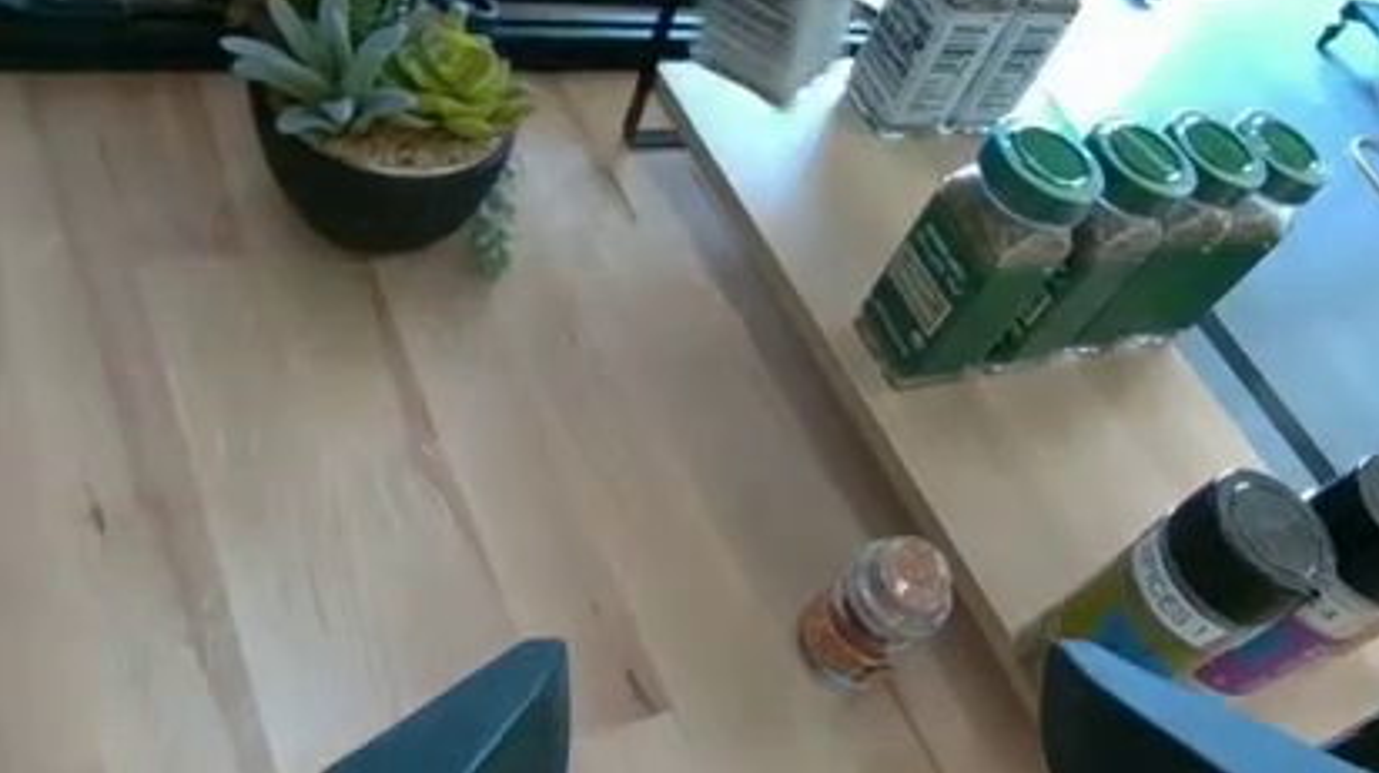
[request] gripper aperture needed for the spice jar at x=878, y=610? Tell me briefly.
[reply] Roughly 3.5 cm.
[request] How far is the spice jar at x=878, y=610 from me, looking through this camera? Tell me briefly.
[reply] The camera is 37.4 cm from the spice jar at x=878, y=610.
